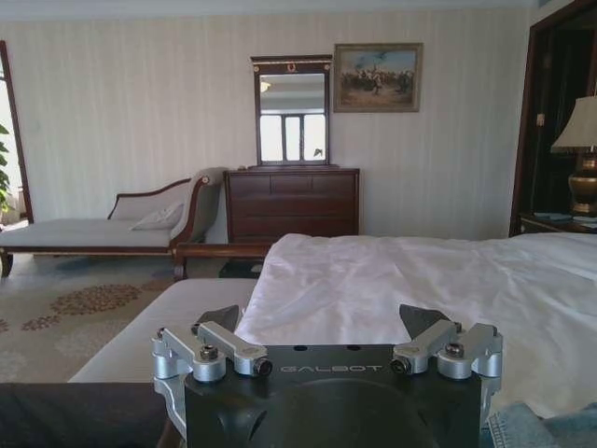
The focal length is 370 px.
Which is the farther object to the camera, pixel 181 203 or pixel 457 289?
pixel 181 203

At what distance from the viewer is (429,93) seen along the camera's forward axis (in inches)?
136.99

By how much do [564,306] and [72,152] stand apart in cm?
413.4

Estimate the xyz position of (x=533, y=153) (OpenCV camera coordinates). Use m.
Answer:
(2.198, -0.707, 3.436)

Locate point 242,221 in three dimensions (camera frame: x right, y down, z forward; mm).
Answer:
(-501, -61, 3247)

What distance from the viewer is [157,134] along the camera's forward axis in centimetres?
360.9

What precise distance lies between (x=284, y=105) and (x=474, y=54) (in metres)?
1.827

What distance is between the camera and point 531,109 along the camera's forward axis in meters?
3.360

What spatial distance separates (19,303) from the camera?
2565 millimetres

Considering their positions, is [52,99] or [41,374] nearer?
[41,374]

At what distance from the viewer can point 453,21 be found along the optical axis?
131.92 inches

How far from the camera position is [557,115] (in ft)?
10.904

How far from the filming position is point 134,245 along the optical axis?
9.893ft

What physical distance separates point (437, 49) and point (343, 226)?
6.191 ft

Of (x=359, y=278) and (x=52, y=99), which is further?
(x=52, y=99)

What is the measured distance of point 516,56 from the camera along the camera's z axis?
11.137 ft

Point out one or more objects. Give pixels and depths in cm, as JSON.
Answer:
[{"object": "jacket", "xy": [544, 426], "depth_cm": 40.5}]

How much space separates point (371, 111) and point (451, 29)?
1.018 m
